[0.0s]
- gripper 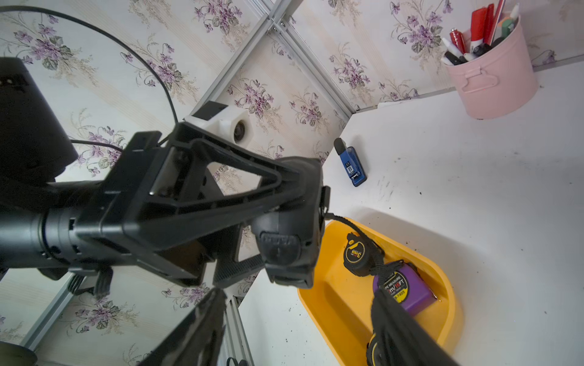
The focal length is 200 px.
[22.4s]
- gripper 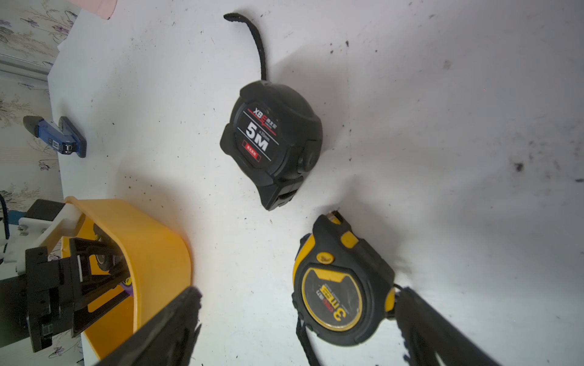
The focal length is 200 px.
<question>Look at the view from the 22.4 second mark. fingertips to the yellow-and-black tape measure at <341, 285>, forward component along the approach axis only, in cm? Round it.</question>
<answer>2 cm</answer>
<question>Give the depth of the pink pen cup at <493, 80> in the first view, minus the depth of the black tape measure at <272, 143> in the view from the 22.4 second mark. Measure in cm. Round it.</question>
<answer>18 cm</answer>
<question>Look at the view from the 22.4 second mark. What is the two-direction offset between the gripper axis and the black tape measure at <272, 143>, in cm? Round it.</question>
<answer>left 1 cm and up 5 cm</answer>
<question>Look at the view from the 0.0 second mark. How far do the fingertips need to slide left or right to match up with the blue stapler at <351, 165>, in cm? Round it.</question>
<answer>right 14 cm</answer>
